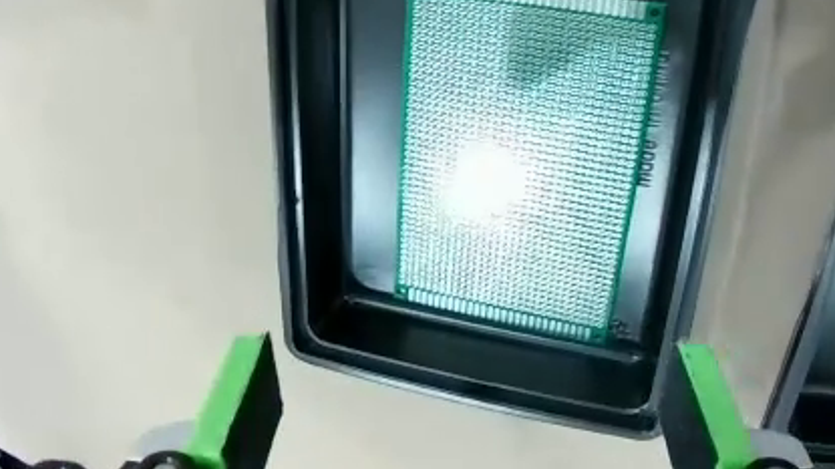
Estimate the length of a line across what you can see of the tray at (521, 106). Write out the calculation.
True size ≈ 13.2 cm
Opposite edges: (274, 82), (722, 126)
Size in the image = √((722 − 274)² + (126 − 82)²) = 450 px
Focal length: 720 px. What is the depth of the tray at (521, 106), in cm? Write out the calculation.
Depth = focal length × true size ÷ size in the image = 720 × 13.2 ÷ 450 = 21.1 cm
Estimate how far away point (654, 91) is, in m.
0.21
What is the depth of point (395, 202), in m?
0.25
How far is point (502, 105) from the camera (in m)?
0.23
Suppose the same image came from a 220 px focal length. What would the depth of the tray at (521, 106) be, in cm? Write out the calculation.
Depth = focal length × true size ÷ size in the image = 220 × 13.2 ÷ 450 = 6.5 cm
